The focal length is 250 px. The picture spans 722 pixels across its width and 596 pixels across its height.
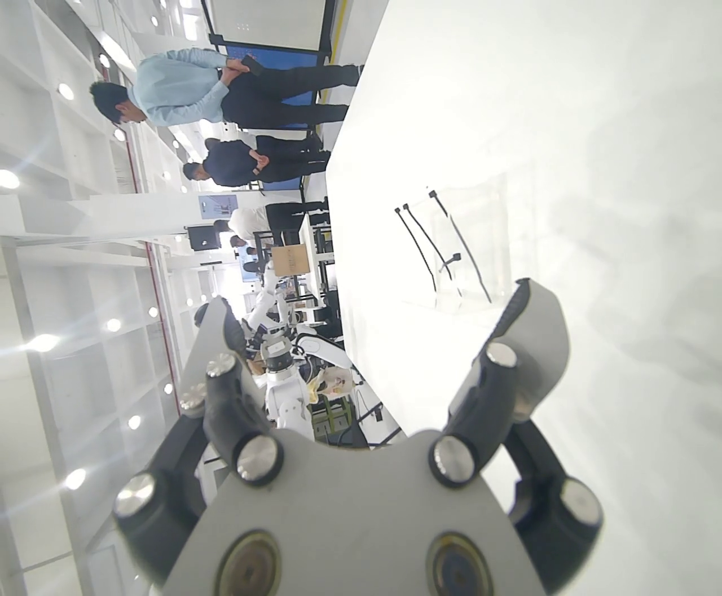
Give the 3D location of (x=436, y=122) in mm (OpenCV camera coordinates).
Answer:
(54, -151, 240)

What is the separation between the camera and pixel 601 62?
11.9 cm

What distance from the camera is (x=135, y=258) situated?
3.709 m

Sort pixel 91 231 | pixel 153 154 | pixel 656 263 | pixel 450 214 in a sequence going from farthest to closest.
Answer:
1. pixel 153 154
2. pixel 91 231
3. pixel 450 214
4. pixel 656 263

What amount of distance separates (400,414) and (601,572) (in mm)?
363

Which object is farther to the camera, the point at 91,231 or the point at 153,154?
the point at 153,154

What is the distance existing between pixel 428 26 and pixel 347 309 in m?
0.669

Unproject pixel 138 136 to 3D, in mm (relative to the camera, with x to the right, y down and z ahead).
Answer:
(-3503, -2079, 3642)

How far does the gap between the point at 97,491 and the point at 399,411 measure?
464.1cm

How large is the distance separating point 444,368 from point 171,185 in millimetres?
5622

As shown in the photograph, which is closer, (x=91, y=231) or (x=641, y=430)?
(x=641, y=430)

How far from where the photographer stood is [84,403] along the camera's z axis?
9.606ft

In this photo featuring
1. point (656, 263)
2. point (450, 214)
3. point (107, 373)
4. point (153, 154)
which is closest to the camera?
point (656, 263)

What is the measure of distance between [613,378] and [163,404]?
5.781m

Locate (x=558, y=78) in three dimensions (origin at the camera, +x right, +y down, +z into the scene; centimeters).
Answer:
(9.8, -10.9, 13.7)

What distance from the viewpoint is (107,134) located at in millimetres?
3400

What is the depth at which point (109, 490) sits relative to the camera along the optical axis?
3013mm

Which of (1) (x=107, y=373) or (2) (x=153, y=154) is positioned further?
(2) (x=153, y=154)

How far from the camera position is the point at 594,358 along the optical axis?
13.8 centimetres

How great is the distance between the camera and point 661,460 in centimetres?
11.5

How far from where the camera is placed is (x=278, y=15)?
1946 millimetres

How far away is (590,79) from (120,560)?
5.089 m

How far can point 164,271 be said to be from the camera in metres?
3.851
